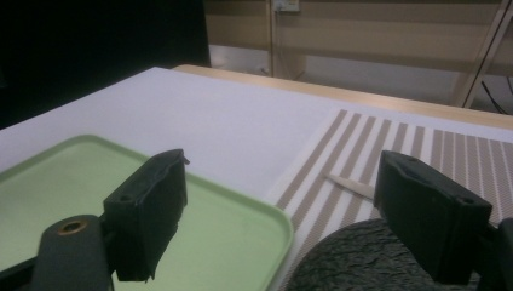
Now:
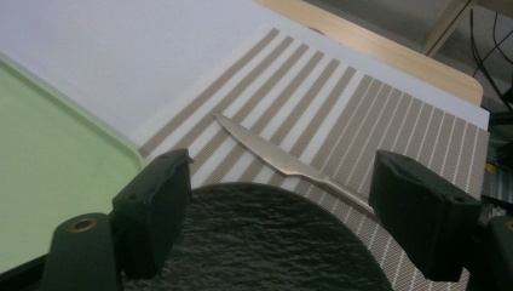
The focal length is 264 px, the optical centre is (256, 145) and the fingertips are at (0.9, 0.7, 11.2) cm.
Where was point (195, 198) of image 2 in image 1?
[344, 238]
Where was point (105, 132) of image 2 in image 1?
[245, 198]
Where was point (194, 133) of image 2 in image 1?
[313, 192]
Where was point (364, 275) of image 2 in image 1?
out of view
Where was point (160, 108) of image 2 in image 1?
[277, 177]
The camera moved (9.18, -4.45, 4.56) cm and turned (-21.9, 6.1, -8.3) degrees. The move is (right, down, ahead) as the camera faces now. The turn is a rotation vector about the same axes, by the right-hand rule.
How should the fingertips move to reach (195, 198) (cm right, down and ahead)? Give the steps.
Match in image 1: (344, 238)
Lens distortion: small
With the camera's turn undone = (344, 238) rotated by (21.9, -6.1, 8.3) degrees = (303, 141)
Disparity in x = 303 - 195 = 108 px
Pixels from centre = 303 - 256 = 47 px
Depth = (focal length · move right - pixels from centre · move ahead) / disparity = (264 · 9.18 - 47 · 4.56) / 108 = (2423.52 - 214.32) / 108 = 2209.2 / 108 = 20.5 cm
Right of the camera = (x - centre x) · depth / focal length = (195 - 256) · 20.5 / 264 = -4.7 cm
Down from the camera = (y - centre y) · depth / focal length = (198 - 145) · 20.5 / 264 = 4.1 cm
From the fingertips = (right, down, depth) - fingertips = (-4.7, 4.1, 20.5) - (0.9, 0.7, 11.2) = (-5.6, 3.4, 9.3) cm
Between the fingers? no
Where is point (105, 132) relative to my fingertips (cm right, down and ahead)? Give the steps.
Match in image 1: (245, 198)
Lens distortion: small
With the camera's turn undone = (245, 198) rotated by (21.9, -6.1, 8.3) degrees = (216, 92)
Disparity in x = 216 - 105 = 111 px
Pixels from centre = 216 - 256 = -40 px
Depth = (focal length · move right - pixels from centre · move ahead) / disparity = (264 · 9.18 - (-40) · 4.56) / 111 = (2423.52 - (-182.4)) / 111 = 2605.92 / 111 = 23.5 cm
Right of the camera = (x - centre x) · depth / focal length = (105 - 256) · 23.5 / 264 = -13.4 cm
Down from the camera = (y - centre y) · depth / focal length = (132 - 145) · 23.5 / 264 = -1.2 cm
From the fingertips = (right, down, depth) - fingertips = (-13.4, -1.2, 23.5) - (0.9, 0.7, 11.2) = (-14.3, -1.9, 12.3) cm
Between the fingers? no
